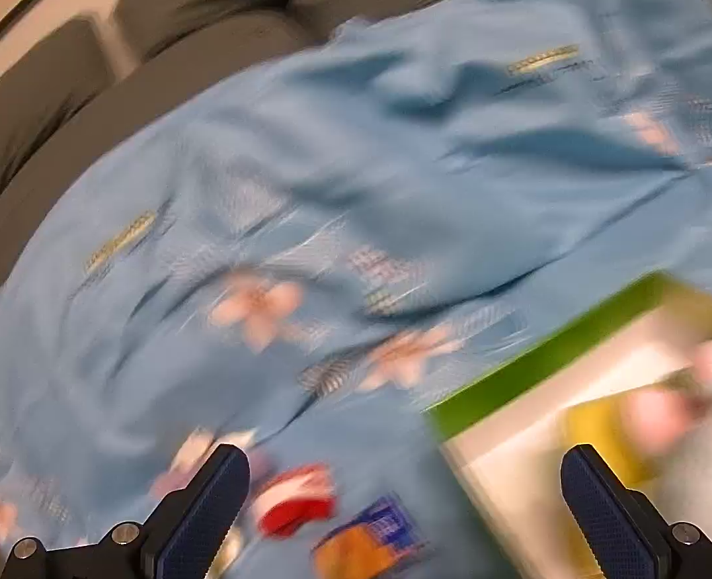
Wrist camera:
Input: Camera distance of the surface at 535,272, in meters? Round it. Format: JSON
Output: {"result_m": 0.44}
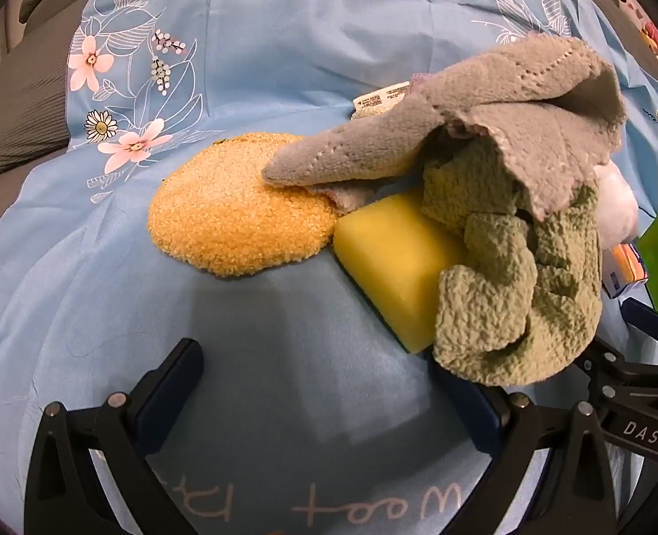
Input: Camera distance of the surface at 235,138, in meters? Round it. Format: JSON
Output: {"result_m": 0.18}
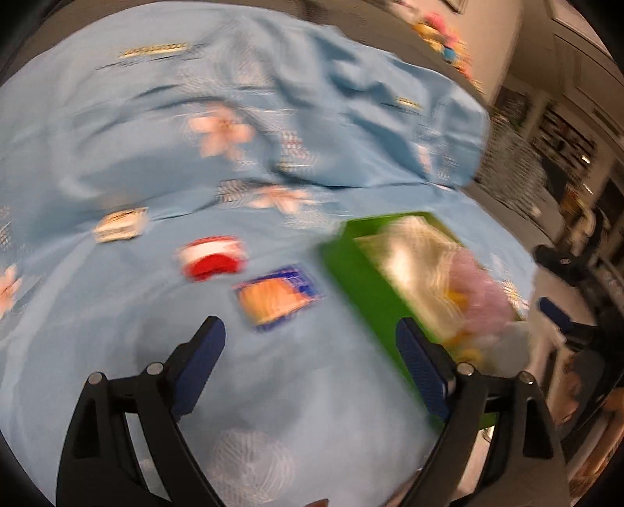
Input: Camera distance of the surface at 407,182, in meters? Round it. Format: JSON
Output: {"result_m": 0.61}
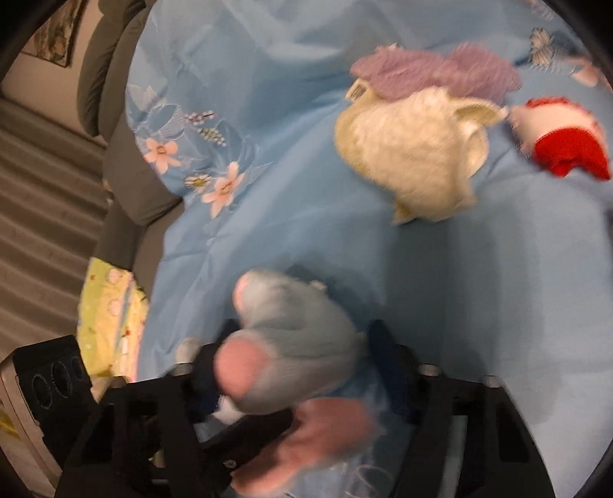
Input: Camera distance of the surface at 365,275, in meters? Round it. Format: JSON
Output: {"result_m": 0.15}
